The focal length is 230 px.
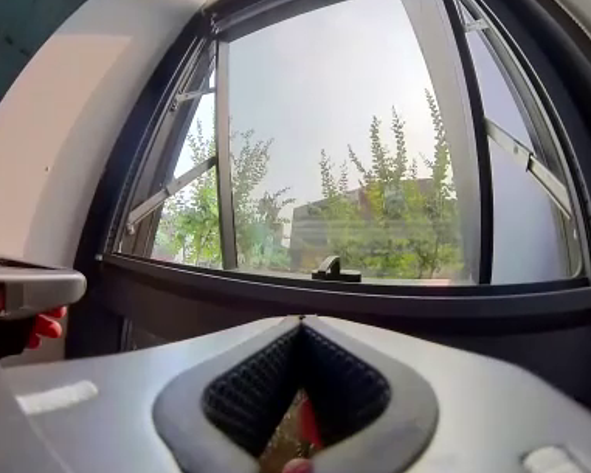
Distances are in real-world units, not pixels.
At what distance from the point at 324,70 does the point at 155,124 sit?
0.436 m

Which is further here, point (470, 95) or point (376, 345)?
point (470, 95)

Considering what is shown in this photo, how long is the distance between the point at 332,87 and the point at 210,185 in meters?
0.436

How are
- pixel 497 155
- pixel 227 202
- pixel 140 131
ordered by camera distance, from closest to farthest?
pixel 497 155
pixel 140 131
pixel 227 202

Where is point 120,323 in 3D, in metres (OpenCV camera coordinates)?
(-0.333, 0.175, 0.390)

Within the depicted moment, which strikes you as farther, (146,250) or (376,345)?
(146,250)

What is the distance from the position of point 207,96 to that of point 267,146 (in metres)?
0.247

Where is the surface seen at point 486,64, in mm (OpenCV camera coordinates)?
(374, -321, 304)

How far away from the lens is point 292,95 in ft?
1.827

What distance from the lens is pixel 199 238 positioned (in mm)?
647

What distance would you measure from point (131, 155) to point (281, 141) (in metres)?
0.366

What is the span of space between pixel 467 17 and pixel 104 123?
79.8 centimetres

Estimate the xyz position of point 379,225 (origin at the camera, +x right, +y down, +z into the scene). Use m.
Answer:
(0.199, -0.023, 0.542)

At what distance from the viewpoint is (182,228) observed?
0.589 m

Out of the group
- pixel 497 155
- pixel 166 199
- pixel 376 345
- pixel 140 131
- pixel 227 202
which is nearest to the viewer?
pixel 376 345

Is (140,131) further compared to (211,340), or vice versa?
(140,131)

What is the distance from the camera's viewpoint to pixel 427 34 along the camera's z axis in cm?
39.8

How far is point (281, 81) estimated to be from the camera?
1.838 ft

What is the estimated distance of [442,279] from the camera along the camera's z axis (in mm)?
501

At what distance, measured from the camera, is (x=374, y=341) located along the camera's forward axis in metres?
0.088

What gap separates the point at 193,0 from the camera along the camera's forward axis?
486 millimetres

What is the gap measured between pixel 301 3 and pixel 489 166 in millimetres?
637

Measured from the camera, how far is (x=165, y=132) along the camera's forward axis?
1.595ft
